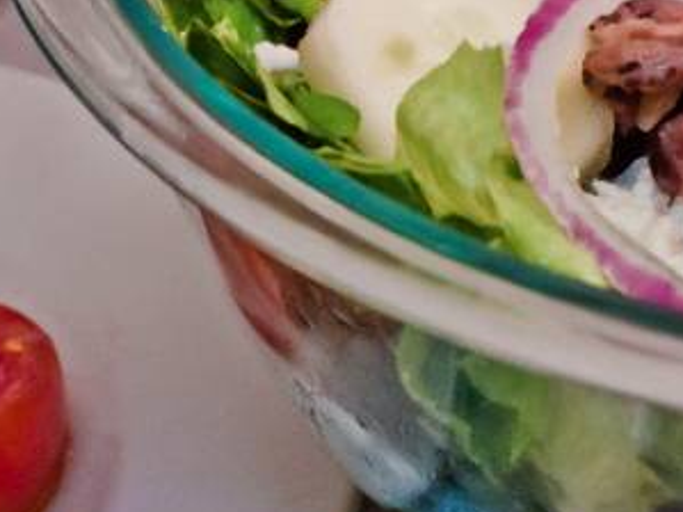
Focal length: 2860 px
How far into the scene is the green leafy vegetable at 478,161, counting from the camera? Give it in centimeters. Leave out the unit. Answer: 38.3
